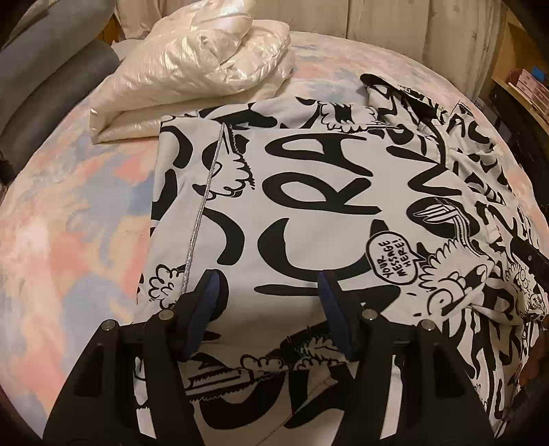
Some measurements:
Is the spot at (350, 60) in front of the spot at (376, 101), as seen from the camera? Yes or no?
No
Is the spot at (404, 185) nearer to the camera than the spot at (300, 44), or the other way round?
spot at (404, 185)
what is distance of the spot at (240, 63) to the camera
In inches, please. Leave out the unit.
9.3
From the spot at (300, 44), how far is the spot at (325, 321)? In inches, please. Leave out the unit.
33.7
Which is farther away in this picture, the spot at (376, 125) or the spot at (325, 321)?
spot at (376, 125)
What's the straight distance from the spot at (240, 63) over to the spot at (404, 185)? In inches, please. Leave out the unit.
10.3
